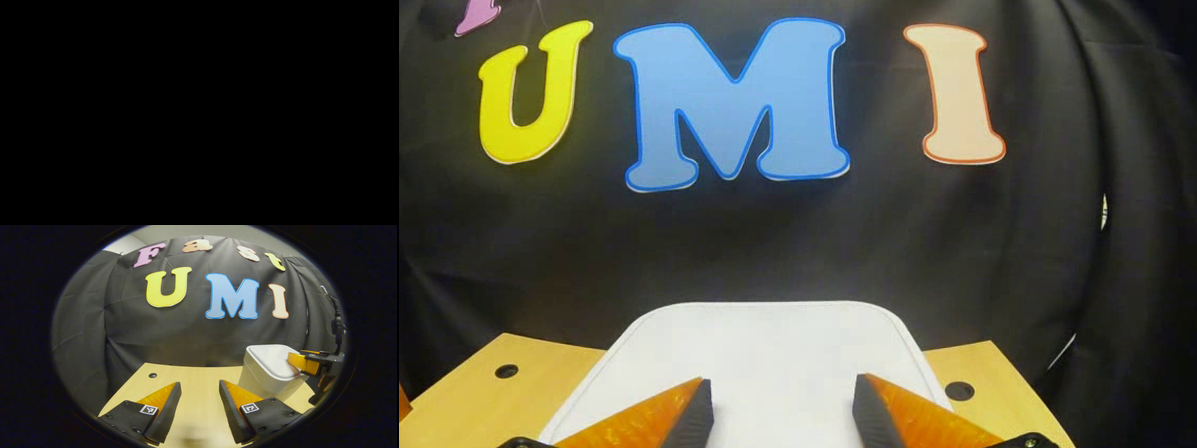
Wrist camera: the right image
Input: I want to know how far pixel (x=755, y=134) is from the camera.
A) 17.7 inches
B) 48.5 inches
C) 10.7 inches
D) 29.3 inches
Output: A
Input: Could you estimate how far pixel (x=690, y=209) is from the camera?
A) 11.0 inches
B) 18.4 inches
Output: B
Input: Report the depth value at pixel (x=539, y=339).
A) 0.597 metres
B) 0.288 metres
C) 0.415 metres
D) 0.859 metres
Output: A
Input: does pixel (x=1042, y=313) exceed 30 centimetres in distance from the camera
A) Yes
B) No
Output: A
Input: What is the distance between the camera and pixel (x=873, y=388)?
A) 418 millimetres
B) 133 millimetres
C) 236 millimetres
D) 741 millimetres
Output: B
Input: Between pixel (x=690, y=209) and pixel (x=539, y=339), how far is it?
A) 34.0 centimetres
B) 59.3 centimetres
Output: B
